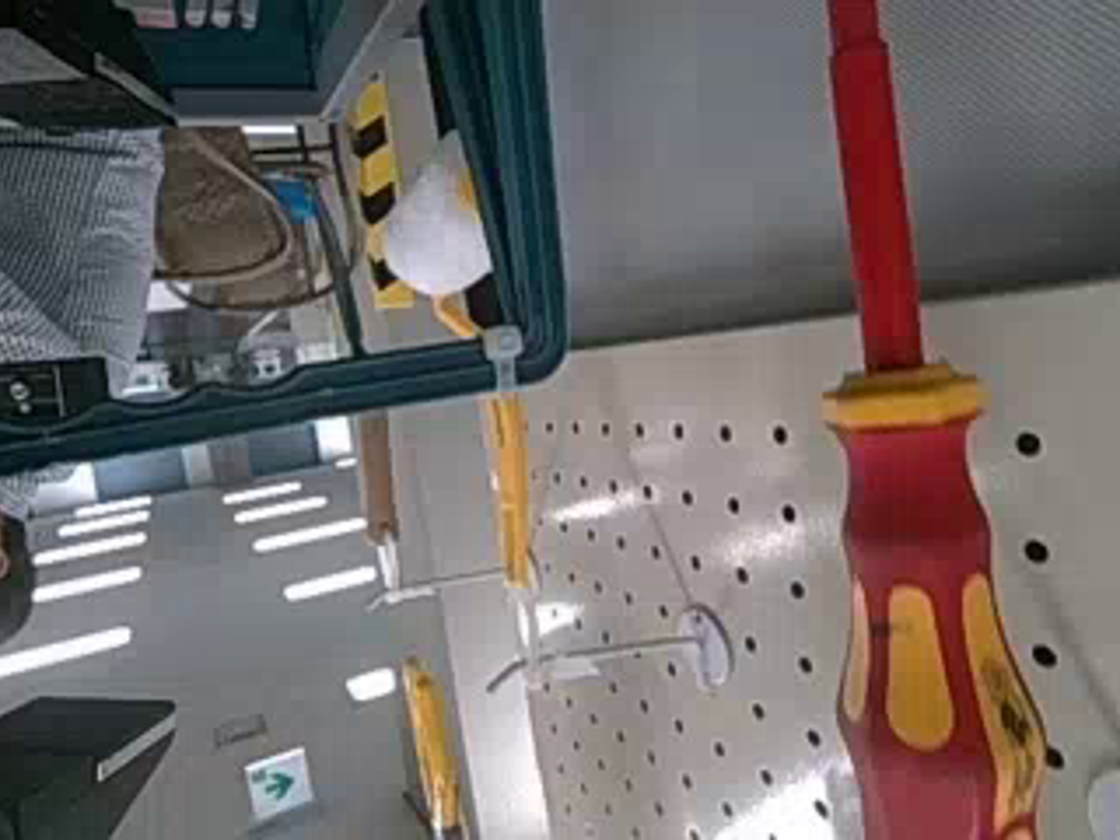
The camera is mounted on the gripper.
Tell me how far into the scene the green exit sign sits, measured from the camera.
Roughly 3055 mm from the viewpoint.
